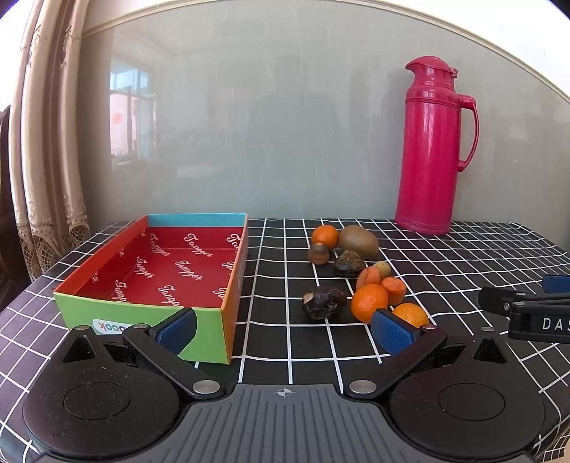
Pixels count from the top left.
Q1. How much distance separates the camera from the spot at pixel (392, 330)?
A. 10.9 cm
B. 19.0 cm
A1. A. 10.9 cm

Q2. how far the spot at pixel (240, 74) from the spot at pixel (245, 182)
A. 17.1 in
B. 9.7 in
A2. B. 9.7 in

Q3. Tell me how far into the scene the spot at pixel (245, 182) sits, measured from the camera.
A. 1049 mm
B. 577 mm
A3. B. 577 mm

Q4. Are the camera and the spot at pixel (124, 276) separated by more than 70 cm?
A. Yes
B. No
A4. B. No

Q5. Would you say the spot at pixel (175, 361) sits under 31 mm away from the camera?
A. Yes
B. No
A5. B. No

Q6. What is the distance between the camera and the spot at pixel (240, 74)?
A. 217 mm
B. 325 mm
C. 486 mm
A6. C. 486 mm

